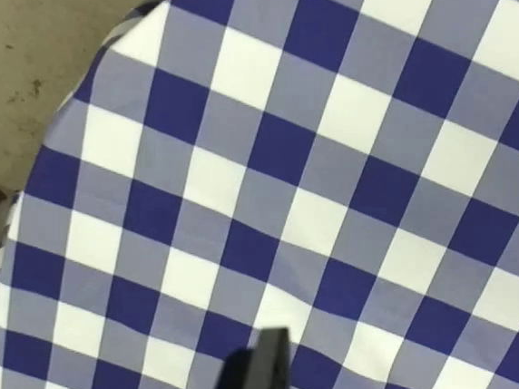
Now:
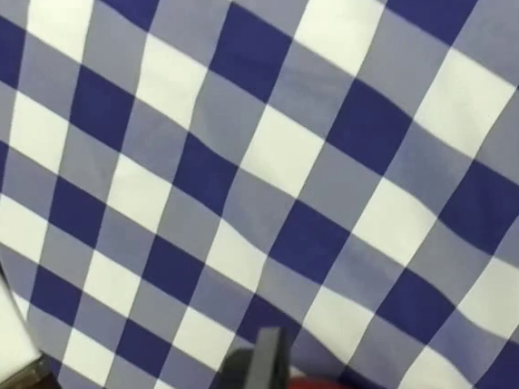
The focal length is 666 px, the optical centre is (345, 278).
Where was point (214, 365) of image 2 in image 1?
out of view
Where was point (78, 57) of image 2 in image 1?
[98, 355]
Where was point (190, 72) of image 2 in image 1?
[186, 355]
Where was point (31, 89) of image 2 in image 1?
[61, 379]
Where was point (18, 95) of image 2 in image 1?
[50, 385]
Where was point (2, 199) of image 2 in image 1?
out of view
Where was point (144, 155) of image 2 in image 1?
out of view
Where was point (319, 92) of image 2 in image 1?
hidden
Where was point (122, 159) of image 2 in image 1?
out of view
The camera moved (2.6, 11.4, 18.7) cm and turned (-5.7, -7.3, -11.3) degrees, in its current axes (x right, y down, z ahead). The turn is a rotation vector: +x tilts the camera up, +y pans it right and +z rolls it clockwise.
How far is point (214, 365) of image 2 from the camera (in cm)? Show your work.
Match in image 1: out of view, so can't triangulate
Estimated depth ≈ 52.1 cm
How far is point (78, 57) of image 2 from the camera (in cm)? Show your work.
Match in image 1: (98, 355)
Lens distortion: small
With the camera's turn undone = (98, 355) rotated by (5.7, 7.3, 11.3) degrees = (187, 247)
Disparity in y = 247 − 57 = 190 px
Pixels from centre = 247 − 278 = -31 px
Depth = (focal length × move down − pixels from centre × move ahead) ÷ disparity = (666 × 11.4 − (-31) × 18.7) ÷ 190 = (7592.4 − (-579.7)) ÷ 190 = 8172.1 ÷ 190 = 43.0 cm
